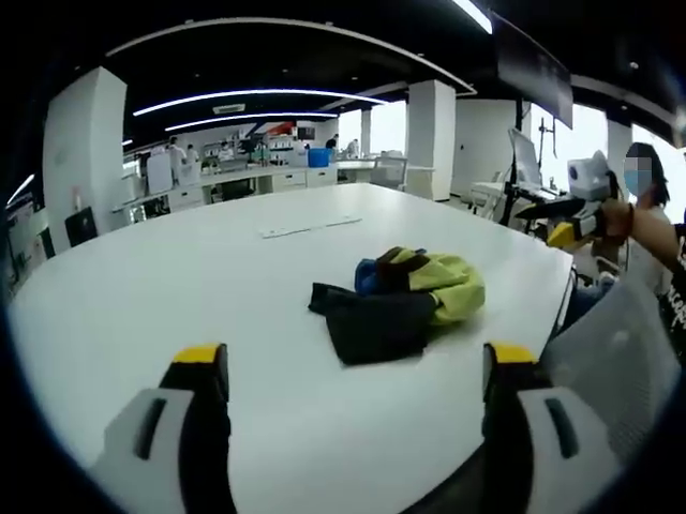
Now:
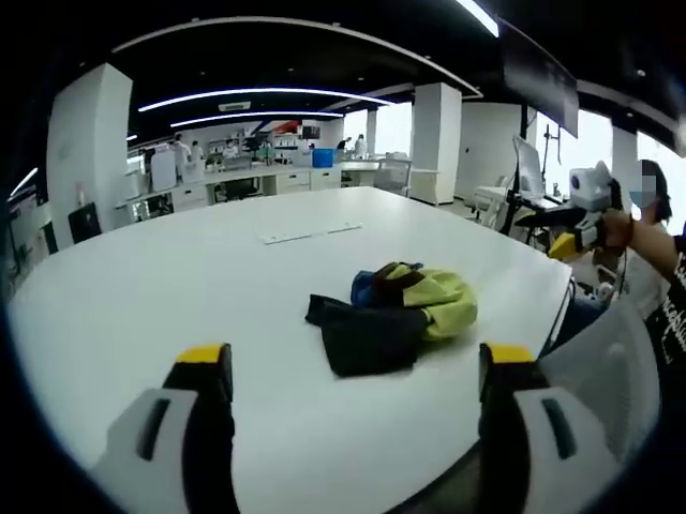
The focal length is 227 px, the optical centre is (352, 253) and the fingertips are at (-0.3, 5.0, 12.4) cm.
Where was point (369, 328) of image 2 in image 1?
[374, 314]
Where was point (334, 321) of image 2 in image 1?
[340, 308]
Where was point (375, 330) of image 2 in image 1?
[381, 315]
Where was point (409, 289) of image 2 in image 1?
[415, 272]
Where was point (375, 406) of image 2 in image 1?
[385, 395]
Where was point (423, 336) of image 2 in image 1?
[431, 321]
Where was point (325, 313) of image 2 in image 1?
[329, 301]
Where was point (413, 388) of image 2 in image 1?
[422, 375]
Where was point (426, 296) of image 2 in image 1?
[432, 278]
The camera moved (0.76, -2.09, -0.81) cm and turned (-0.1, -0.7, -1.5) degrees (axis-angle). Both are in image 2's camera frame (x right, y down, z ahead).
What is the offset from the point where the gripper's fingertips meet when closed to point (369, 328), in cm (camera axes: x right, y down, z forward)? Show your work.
Same point in image 1: (374, 314)
Lens distortion: too large to triangulate
Depth by eye: about 27.7 cm
Right of the camera: about 2.1 cm
Down from the camera: about 9.5 cm
From the fingertips = (right, down, depth) - fingertips = (2.1, 9.5, 27.7) - (-0.3, 5.0, 12.4) = (2.4, 4.5, 15.3) cm
Between the fingers? no
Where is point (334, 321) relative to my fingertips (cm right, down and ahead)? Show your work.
Same point in image 1: (340, 308)
Lens distortion: too large to triangulate
Depth by eye: about 30.3 cm
Right of the camera: about -2.4 cm
Down from the camera: about 9.4 cm
From the fingertips = (right, down, depth) - fingertips = (-2.4, 9.4, 30.3) - (-0.3, 5.0, 12.4) = (-2.1, 4.4, 17.9) cm
Between the fingers? no
